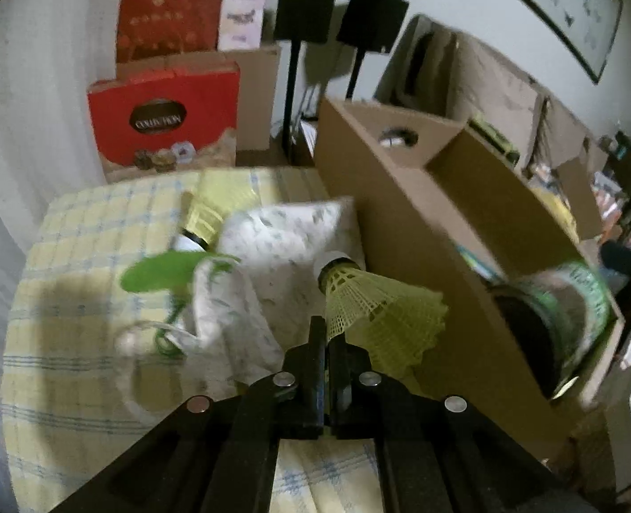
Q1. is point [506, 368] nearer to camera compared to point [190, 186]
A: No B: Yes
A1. B

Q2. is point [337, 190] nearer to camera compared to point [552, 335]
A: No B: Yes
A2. A

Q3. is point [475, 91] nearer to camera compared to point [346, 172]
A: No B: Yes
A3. A

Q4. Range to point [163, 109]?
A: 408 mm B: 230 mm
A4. A

